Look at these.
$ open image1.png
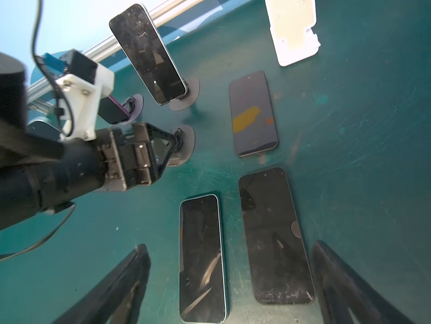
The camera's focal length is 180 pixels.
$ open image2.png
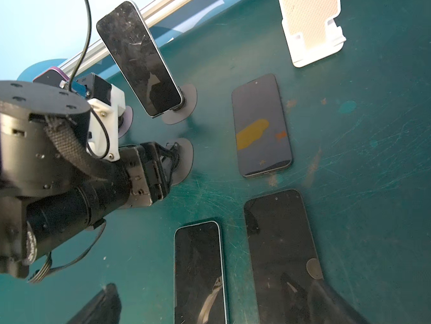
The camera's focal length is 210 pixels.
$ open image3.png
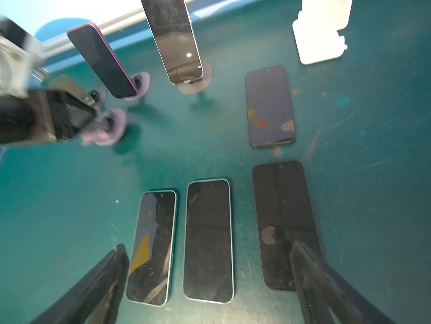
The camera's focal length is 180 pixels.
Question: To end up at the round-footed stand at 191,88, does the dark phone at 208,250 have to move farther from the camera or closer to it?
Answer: Farther

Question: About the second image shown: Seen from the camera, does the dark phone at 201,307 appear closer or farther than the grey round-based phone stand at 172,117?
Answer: Closer

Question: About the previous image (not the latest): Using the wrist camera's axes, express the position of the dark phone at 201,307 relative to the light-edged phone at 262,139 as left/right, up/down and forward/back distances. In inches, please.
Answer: 3.3 inches left; 7.6 inches down; 1.6 inches back

